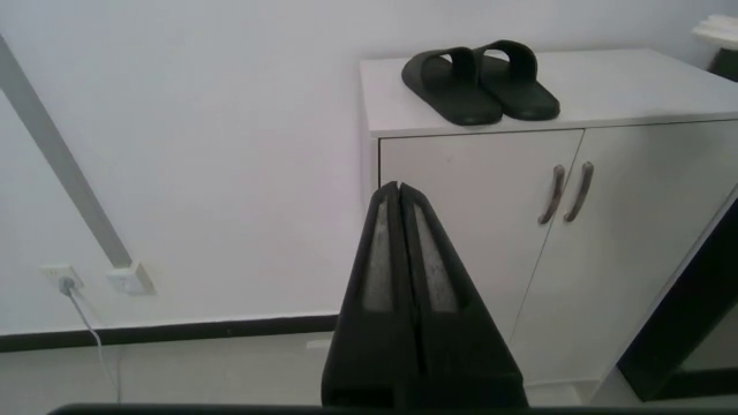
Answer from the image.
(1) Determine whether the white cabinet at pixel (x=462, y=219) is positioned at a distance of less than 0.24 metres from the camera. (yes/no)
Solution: No.
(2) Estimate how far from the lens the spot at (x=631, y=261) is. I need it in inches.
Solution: 22.4 inches.
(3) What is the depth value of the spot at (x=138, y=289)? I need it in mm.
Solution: 837 millimetres.
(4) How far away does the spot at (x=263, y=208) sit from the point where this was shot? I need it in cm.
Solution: 76.0 centimetres.
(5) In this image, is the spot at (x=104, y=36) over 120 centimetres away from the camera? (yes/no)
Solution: No.
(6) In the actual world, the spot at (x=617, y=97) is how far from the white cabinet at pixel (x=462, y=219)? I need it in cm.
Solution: 25.4 centimetres.
